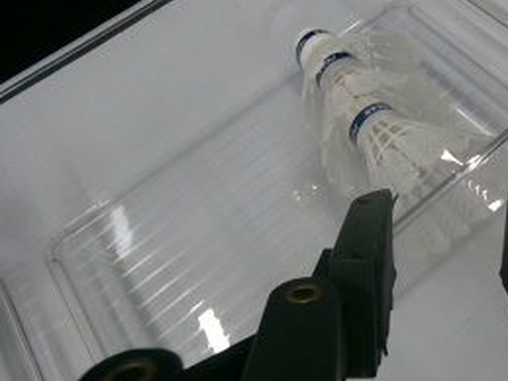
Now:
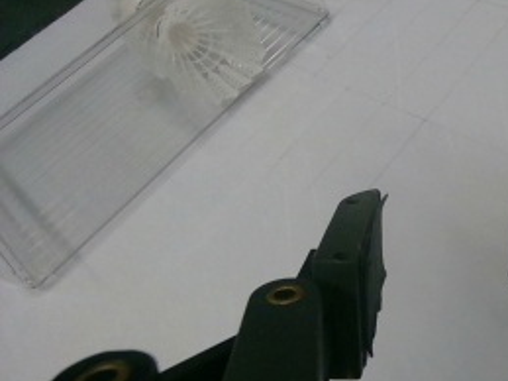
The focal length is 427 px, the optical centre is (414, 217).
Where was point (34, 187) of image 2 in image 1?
[154, 298]
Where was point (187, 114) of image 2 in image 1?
hidden
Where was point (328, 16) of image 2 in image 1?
out of view
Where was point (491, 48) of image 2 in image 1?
out of view
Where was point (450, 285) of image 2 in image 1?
out of view
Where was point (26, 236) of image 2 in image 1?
out of view
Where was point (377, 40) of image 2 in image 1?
out of view
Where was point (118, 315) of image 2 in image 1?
out of view
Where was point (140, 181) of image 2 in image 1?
hidden
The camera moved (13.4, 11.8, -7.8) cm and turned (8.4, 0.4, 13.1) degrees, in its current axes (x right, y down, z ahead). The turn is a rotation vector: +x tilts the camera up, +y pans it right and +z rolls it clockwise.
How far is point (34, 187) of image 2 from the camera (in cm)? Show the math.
Match in image 1: (154, 298)
Lens distortion: small
With the camera's turn undone = (154, 298) rotated by (-8.4, -0.4, -13.1) degrees = (171, 427)
Parallax in y = 427 − 187 = 240 px
Pixels from centre = 427 − 217 = 210 px
Depth = (focal length × move down − pixels from centre × move ahead) / parallax = (427 × 11.8 − 210 × (-7.8)) / 240 = (5038.6 − (-1638)) / 240 = 6676.6 / 240 = 27.8 cm
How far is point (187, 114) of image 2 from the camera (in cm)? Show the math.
Match in image 1: hidden, so can't triangulate
Depth by eye ≈ 28.1 cm
